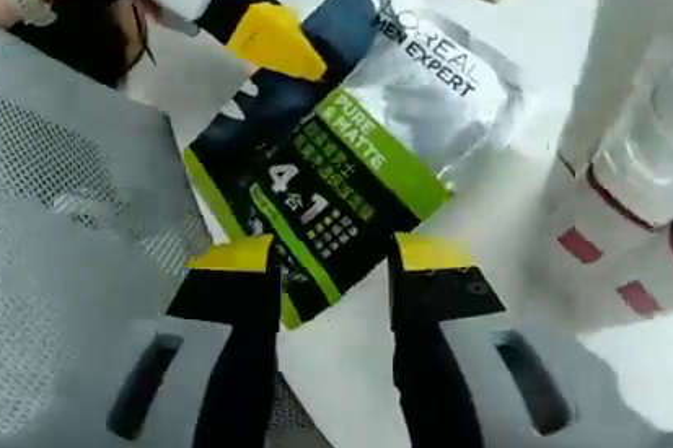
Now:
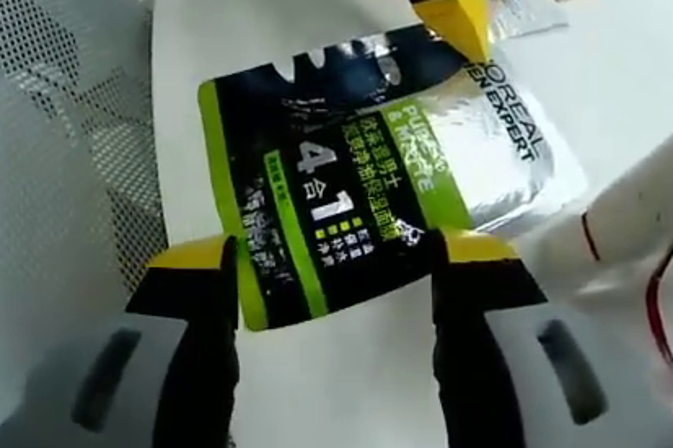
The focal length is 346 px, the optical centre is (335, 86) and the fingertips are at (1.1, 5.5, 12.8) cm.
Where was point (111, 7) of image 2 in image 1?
[130, 121]
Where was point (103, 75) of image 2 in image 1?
[139, 182]
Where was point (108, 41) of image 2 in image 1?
[137, 153]
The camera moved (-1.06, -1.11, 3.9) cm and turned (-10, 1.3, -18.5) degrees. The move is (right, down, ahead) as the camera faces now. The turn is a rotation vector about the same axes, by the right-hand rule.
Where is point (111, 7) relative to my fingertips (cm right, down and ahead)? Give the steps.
In image 1: (130, 121)
Lens distortion: too large to triangulate
Estimated depth ≈ 18.3 cm
Right of the camera ≈ -14.3 cm
Down from the camera ≈ -5.0 cm
From the fingertips = (right, down, depth) - fingertips = (-14.3, -5.0, 18.3) - (1.1, 5.5, 12.8) = (-15.4, -10.5, 5.5) cm
If I closed now, would that point be between the fingertips? no
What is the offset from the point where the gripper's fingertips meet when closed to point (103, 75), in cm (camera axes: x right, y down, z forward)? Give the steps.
In image 1: (139, 182)
Lens distortion: too large to triangulate
Estimated depth ≈ 16.3 cm
Right of the camera ≈ -13.1 cm
Down from the camera ≈ -0.6 cm
From the fingertips = (right, down, depth) - fingertips = (-13.1, -0.6, 16.3) - (1.1, 5.5, 12.8) = (-14.2, -6.1, 3.5) cm
If I closed now, would that point be between the fingertips? no
